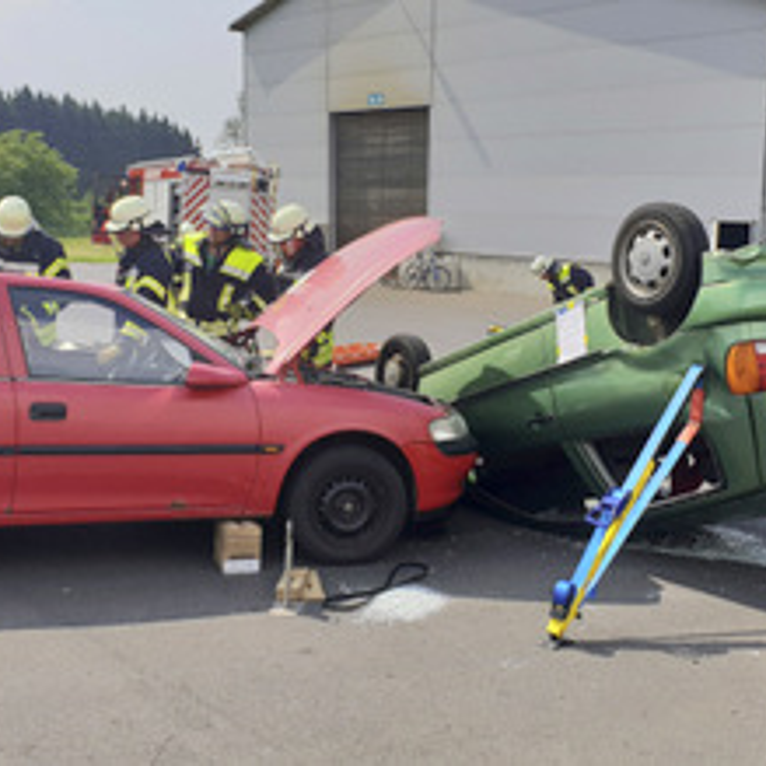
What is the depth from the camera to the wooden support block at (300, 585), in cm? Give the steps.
Opposite edges: (274, 593), (327, 593)
Actual size across the line of sight: about 22.9 cm
Size in the image = 327 - 274 = 53 px
Focal length: about 1110 px
Distance = focal length * actual size / size in the image = 1110 * 22.9 / 53 = 479.6 cm
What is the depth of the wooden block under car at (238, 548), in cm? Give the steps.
Opposite edges: (237, 520), (237, 575)
Actual size across the line of sight: about 25.7 cm
Size in the image = 575 - 520 = 55 px
Distance = focal length * actual size / size in the image = 1110 * 25.7 / 55 = 518.7 cm
